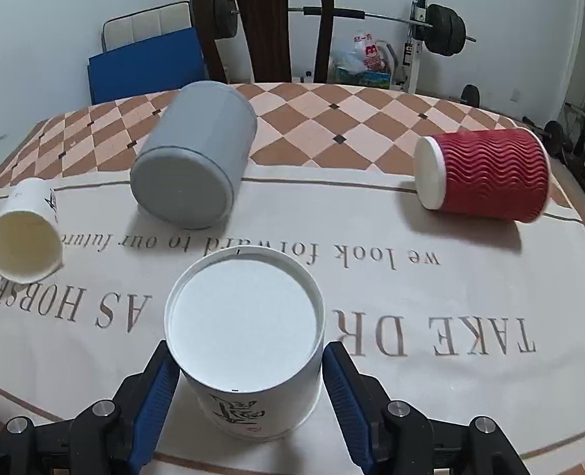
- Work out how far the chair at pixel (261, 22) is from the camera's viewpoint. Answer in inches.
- 30.7 inches
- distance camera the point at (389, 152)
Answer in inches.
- 12.4 inches
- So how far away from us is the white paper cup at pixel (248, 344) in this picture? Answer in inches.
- 3.5 inches
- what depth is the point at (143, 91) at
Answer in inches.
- 38.8 inches
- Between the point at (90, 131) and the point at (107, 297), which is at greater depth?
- the point at (90, 131)
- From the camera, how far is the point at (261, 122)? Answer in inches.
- 13.8 inches
